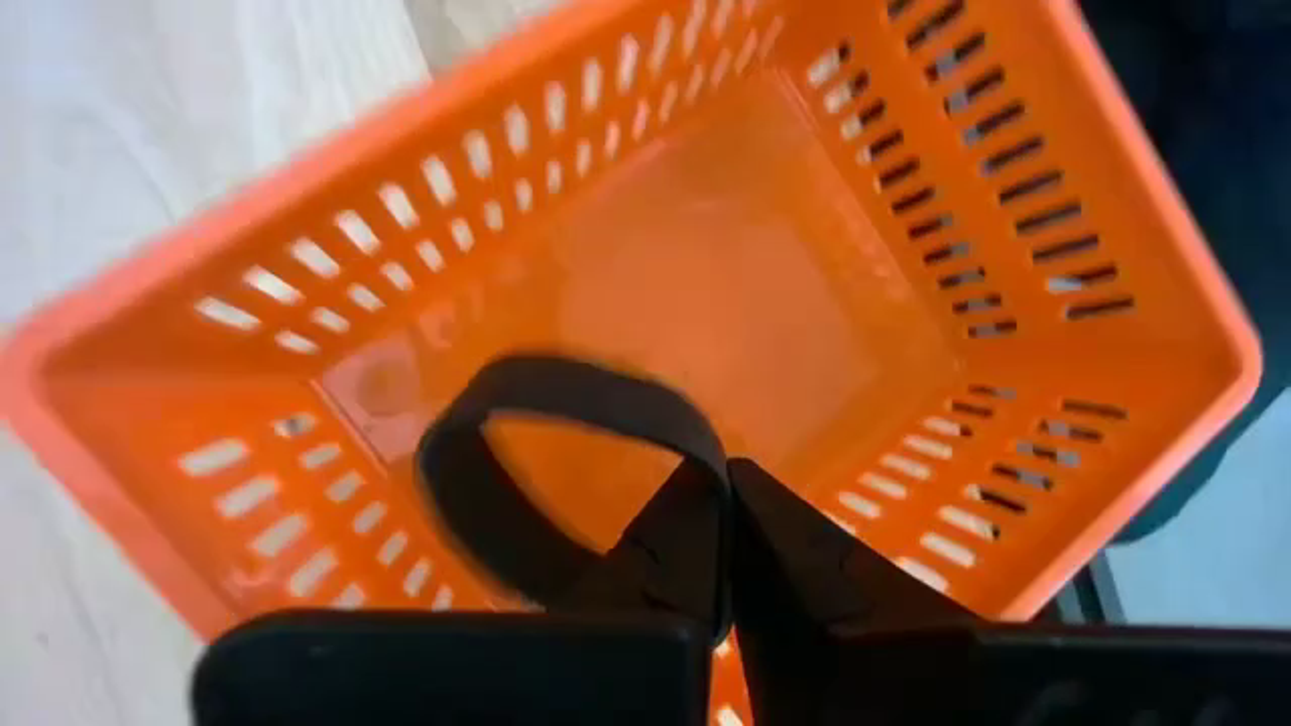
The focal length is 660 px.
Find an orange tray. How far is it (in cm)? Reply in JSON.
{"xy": [817, 208], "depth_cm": 18.6}
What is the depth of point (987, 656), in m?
0.036
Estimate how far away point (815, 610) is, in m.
0.062
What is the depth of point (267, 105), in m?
0.152
